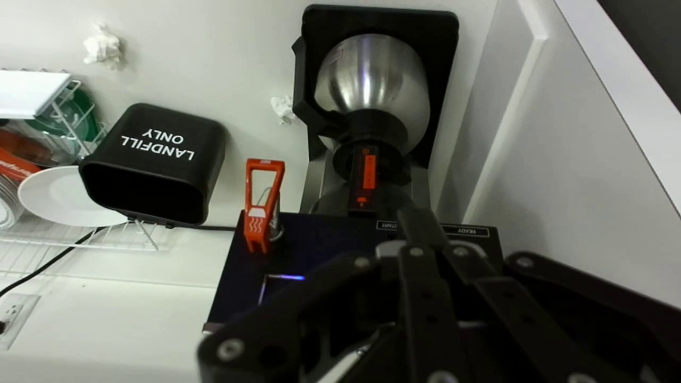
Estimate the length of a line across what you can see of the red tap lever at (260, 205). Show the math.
True span: about 2.3 cm
Edge pixels: (245, 205), (278, 207)
Span in the image = sqrt((278 - 245)^2 + (207 - 205)^2) = 33 px
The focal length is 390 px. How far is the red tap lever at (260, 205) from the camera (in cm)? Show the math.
Depth = focal length * true span / span in the image = 390 * 2.3 / 33 = 27.2 cm
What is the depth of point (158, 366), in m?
0.773
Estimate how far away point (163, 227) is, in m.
0.959
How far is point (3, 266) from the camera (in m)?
0.895
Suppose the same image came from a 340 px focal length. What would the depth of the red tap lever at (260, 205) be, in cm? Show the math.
Depth = focal length * true span / span in the image = 340 * 2.3 / 33 = 23.7 cm
